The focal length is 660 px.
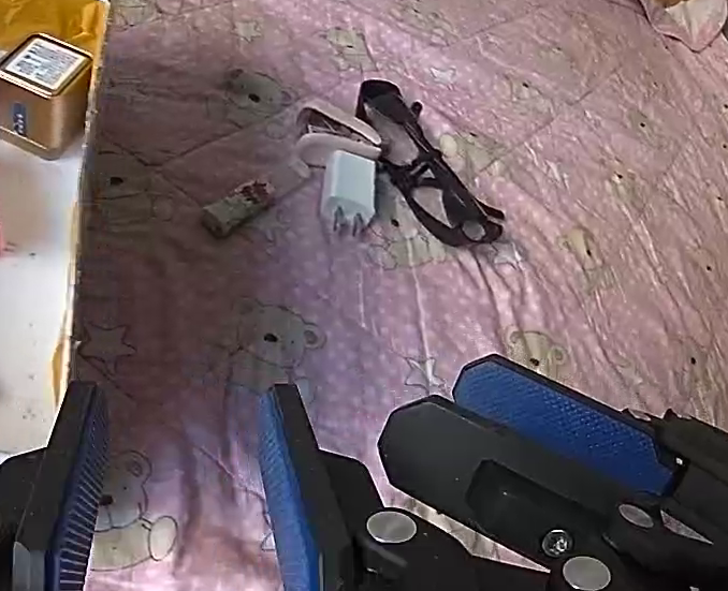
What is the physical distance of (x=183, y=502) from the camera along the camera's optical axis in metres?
0.283

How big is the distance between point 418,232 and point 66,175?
22.7 centimetres

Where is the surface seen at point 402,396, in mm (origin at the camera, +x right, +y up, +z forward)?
(22, -56, 365)

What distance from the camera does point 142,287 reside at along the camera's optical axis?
33.1 cm

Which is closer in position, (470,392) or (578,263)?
(470,392)

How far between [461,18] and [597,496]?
606 millimetres

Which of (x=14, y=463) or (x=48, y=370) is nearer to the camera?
(x=14, y=463)

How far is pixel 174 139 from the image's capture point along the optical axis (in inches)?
15.50

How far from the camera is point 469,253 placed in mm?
445

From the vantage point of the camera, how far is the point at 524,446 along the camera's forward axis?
0.116 meters

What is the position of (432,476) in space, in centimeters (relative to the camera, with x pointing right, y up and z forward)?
(1.4, -3.4, 12.1)

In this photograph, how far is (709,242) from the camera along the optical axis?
0.604 meters

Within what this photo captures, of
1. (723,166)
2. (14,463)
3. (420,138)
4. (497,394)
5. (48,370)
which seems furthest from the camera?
(723,166)

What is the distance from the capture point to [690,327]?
0.519 m

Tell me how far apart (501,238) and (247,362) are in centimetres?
21.9

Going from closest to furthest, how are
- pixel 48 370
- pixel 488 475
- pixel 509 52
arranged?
pixel 488 475 → pixel 48 370 → pixel 509 52

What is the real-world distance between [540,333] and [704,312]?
0.219 m

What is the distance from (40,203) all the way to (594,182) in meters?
0.453

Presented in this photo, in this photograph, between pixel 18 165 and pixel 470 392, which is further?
pixel 18 165

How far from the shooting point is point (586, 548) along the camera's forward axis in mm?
99

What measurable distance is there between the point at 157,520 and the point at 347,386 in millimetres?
126

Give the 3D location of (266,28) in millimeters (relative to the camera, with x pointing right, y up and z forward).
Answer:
(-70, 210, 486)

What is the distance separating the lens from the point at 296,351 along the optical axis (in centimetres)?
35.4
